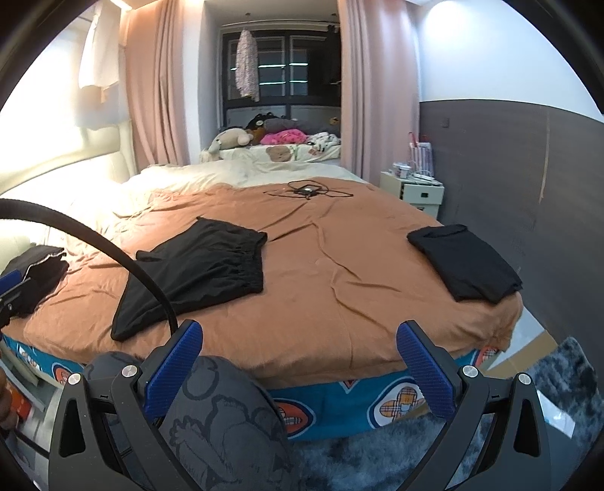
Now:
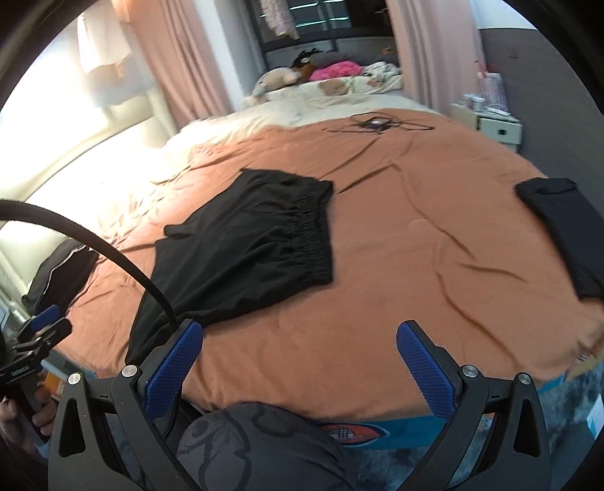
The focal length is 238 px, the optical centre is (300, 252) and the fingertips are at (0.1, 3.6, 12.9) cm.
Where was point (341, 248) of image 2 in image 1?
[269, 272]
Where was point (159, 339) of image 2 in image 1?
[144, 323]
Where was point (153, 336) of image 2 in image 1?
[136, 319]
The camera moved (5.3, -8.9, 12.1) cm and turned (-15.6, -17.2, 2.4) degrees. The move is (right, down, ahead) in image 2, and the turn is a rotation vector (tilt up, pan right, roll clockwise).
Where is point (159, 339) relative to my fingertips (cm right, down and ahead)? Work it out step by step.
Match in image 1: (144, 323)
Lens distortion: noticeable, but triangulation still works here
With the camera's turn undone = (144, 323) rotated by (15.6, 17.2, -2.4) degrees = (237, 255)
Parallax in y = 255 - 339 = -84 px
Pixels from centre = 255 - 252 = 3 px
Depth = (focal length * move down - pixels from centre * move ahead) / parallax = (238 * (-8.9) - 3 * 12.1) / (-84) = (-2118.2 - 36.3) / (-84) = -2154.5 / (-84) = 25.6 cm
Right of the camera: about -18.4 cm
Down from the camera: about 11.5 cm
Offset = (right, down, depth) - fingertips = (-18.4, 11.5, 25.6) - (0.1, 3.6, 12.9) = (-18.5, 7.9, 12.7) cm
Between the fingers? no
